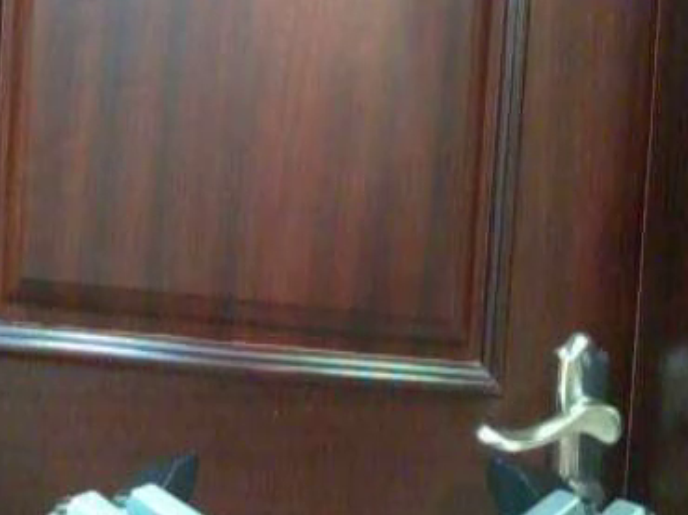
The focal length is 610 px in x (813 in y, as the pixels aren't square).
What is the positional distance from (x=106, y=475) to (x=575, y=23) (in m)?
0.481

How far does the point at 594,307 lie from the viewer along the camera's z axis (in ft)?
1.733

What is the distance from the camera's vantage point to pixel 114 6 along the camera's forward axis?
48.1 centimetres

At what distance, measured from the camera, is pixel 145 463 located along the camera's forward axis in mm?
483

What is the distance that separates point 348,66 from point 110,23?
0.194 meters

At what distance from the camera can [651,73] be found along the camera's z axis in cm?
53.0

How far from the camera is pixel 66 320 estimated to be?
0.477m

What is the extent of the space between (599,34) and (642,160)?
8.9cm

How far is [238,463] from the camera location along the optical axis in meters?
0.493

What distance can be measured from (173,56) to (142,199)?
3.58 inches

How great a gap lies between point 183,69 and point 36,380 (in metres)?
0.221

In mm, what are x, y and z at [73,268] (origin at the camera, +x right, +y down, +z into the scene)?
(-218, 7, 477)

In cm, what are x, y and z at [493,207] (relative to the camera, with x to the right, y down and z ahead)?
(12.6, -3.2, 51.9)

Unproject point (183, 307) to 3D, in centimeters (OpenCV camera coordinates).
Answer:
(-13.1, 3.0, 48.8)

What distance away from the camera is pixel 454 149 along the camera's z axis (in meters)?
0.515

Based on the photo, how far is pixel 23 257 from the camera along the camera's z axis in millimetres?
472

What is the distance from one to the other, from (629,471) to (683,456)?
5.6 centimetres

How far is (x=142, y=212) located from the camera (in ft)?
1.588
